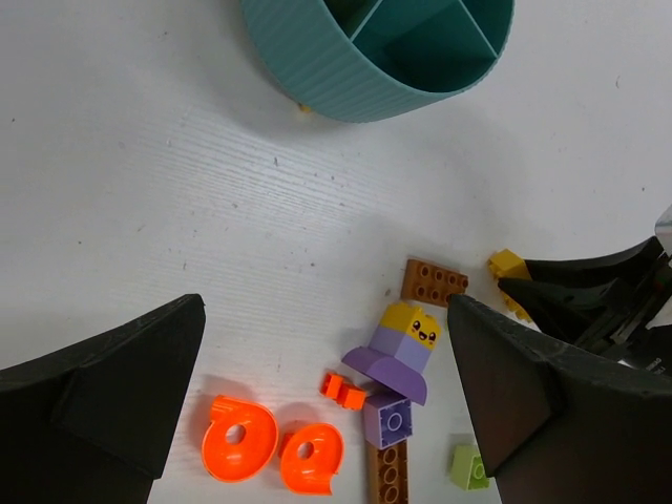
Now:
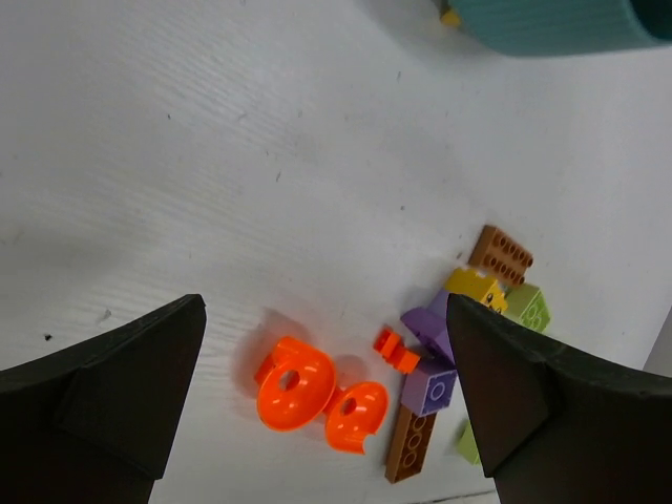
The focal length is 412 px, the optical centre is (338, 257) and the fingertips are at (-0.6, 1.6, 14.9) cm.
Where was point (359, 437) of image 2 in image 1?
[324, 478]
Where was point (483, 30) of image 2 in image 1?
[331, 111]
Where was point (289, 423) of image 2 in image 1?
[238, 474]
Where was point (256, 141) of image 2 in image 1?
[157, 242]
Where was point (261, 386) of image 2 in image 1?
[202, 444]
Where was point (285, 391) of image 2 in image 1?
[227, 445]
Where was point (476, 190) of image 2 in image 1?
[386, 232]
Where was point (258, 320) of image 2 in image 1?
[197, 386]
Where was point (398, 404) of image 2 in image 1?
[362, 440]
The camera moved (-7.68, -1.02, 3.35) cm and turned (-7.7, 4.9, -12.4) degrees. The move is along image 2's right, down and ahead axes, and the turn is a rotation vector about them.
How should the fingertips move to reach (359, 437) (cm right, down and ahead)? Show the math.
Match in image 1: (324, 478)
Lens distortion: small
With the camera's turn undone = (324, 478) rotated by (7.7, -4.9, 12.4) degrees = (251, 402)
Shift in x = 251 - 359 = -108 px
Pixels from centre = 251 - 338 = -87 px
Depth = (focal length · move right - pixels from centre · move ahead) / shift = (412 · (-7.68) - (-87) · 3.35) / (-108) = (-3164.16 - (-291.45)) / (-108) = -2872.71 / (-108) = 26.6 cm
Right of the camera = (x - centre x) · depth / focal length = (359 - 338) · 26.6 / 412 = 1.4 cm
Down from the camera = (y - centre y) · depth / focal length = (437 - 257) · 26.6 / 412 = 11.6 cm
Offset = (right, down, depth) - fingertips = (1.4, 11.6, 26.6) - (-0.6, 1.6, 14.9) = (2.0, 10.0, 11.7) cm
Is that point where the fingertips would close? no
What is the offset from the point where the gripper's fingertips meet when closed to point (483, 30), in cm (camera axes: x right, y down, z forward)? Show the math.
Match in image 1: (331, 111)
Lens distortion: small
With the camera's turn undone = (331, 111) rotated by (7.7, -4.9, 12.4) degrees = (334, 43)
Shift in x = 334 - 483 = -149 px
Pixels from centre = 334 - 338 = -4 px
Depth = (focal length · move right - pixels from centre · move ahead) / shift = (412 · (-7.68) - (-4) · 3.35) / (-149) = (-3164.16 - (-13.4)) / (-149) = -3150.76 / (-149) = 21.1 cm
Right of the camera ≈ 7.5 cm
Down from the camera ≈ -11.8 cm
Offset = (right, down, depth) - fingertips = (7.5, -11.8, 21.1) - (-0.6, 1.6, 14.9) = (8.1, -13.4, 6.2) cm
Is that point where the fingertips would close? no
